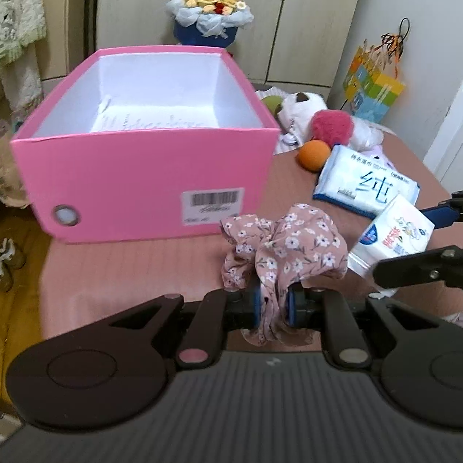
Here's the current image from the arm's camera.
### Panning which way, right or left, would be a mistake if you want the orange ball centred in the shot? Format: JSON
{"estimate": "left"}

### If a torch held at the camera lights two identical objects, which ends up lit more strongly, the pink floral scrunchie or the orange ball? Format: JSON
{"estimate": "the pink floral scrunchie"}

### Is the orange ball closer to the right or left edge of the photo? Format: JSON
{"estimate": "right"}

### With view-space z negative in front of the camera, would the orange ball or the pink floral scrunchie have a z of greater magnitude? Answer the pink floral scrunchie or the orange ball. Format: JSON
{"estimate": "the orange ball"}

